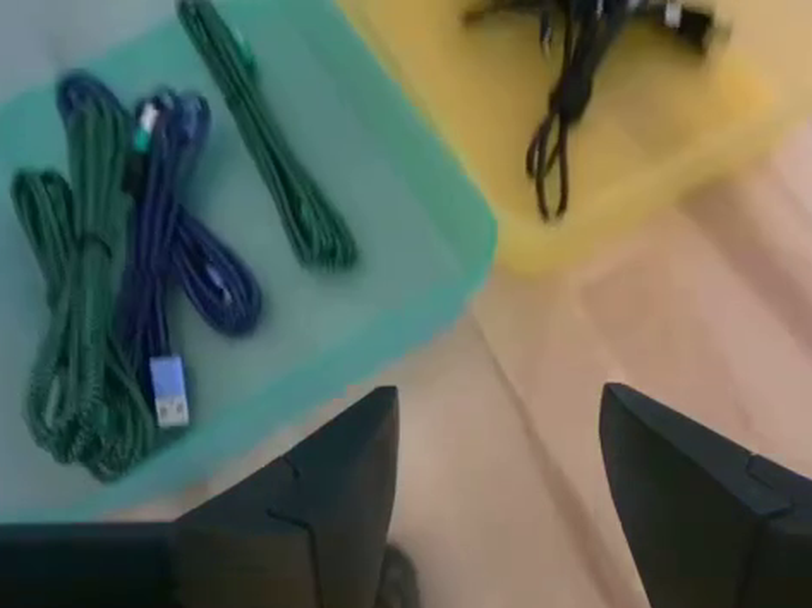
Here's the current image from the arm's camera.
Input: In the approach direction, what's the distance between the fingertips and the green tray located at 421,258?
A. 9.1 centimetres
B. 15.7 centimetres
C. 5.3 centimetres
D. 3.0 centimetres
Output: B
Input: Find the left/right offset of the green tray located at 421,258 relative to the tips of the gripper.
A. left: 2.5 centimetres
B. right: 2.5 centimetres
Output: A
